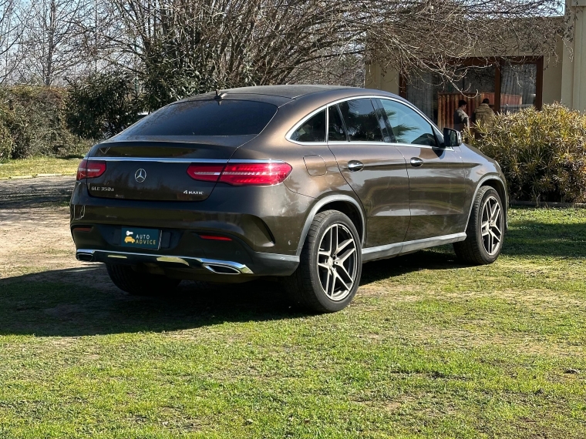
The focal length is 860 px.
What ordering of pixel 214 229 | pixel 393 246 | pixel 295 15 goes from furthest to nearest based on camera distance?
pixel 295 15 > pixel 393 246 > pixel 214 229

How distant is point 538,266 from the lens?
27.0ft

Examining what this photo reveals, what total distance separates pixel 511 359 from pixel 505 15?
1126 centimetres

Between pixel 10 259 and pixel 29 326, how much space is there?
123 inches

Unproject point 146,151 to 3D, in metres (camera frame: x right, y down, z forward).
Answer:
(-1.02, -0.48, 6.01)

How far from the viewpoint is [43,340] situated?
552 cm

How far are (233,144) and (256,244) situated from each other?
70 centimetres

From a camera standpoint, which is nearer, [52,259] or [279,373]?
[279,373]

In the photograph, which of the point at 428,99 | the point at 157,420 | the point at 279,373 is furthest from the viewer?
the point at 428,99

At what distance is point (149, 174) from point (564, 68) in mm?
14497

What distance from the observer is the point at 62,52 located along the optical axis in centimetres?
1340

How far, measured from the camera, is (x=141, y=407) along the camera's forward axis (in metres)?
4.12

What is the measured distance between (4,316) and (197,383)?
231 centimetres

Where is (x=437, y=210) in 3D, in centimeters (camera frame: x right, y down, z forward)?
(127, -8, 755)

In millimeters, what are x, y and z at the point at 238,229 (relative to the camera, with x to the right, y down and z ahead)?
(-358, 64, 5680)

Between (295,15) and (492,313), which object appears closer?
(492,313)

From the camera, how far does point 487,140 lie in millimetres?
13859

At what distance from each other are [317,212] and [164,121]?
1380mm

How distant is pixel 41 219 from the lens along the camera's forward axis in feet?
40.4

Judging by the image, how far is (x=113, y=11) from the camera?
42.7ft

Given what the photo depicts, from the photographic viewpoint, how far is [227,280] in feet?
19.7

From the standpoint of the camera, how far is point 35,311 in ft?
21.0

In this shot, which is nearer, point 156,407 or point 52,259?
point 156,407
